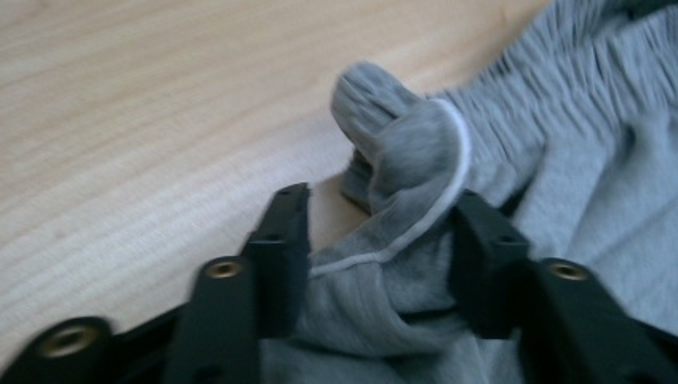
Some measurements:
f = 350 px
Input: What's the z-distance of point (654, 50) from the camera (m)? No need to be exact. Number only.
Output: 0.19
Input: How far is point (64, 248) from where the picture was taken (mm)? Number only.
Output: 122
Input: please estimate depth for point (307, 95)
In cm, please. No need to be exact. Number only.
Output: 16
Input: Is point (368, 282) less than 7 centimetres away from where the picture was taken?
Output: No.
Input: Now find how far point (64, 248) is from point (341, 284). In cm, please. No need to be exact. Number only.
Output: 10
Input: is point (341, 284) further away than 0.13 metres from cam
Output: No.
